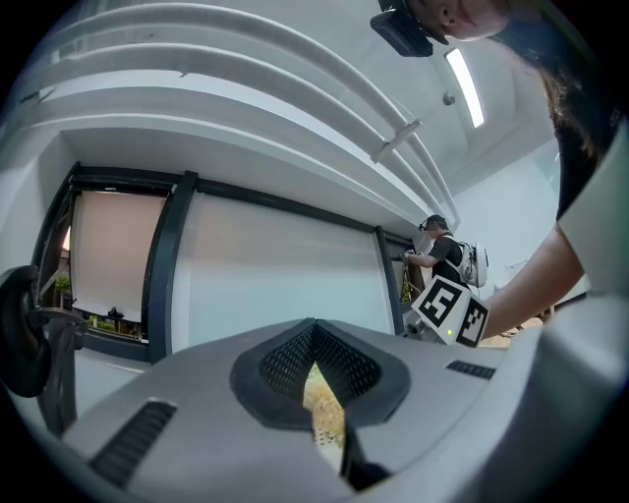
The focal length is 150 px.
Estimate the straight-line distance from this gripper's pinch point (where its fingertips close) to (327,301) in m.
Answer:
0.919

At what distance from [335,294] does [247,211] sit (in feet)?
2.692

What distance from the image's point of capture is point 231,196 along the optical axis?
82.9cm

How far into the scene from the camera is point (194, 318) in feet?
1.803

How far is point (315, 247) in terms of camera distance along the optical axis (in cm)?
108.1

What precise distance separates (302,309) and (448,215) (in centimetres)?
260.5

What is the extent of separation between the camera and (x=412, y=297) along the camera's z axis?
1795 millimetres

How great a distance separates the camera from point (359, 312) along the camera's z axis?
1088mm

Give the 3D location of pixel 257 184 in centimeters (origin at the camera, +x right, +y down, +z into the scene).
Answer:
(-35.5, -40.2, 83.0)

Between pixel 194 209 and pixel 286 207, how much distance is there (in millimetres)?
587

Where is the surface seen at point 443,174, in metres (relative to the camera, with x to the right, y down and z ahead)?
(2.679, -1.577, 2.319)

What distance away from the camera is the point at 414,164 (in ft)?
3.483

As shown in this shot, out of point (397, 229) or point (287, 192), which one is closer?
point (287, 192)

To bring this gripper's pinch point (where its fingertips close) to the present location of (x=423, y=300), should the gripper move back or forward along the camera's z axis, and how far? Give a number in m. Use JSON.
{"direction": "forward", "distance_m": 0.069}

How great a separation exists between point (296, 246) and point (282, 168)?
0.492m

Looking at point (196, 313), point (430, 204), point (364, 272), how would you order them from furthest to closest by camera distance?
point (430, 204) > point (364, 272) > point (196, 313)

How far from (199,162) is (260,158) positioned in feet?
1.121

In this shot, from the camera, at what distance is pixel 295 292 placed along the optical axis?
0.877m

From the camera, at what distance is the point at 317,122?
29.95 inches

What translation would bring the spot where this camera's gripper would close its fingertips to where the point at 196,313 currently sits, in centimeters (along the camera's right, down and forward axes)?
(-57.4, 25.2, 45.3)

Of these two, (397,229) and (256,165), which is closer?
(256,165)

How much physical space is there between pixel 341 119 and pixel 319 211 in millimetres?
654

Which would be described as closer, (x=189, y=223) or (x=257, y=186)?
(x=189, y=223)

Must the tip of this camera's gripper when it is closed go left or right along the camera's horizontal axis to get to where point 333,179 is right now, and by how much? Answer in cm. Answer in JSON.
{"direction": "right", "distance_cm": 11.0}

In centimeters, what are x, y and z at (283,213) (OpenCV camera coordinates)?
(-22.5, -25.8, 102.6)

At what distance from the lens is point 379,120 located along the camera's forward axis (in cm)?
70.4

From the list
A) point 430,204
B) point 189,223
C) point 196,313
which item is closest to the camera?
point 196,313
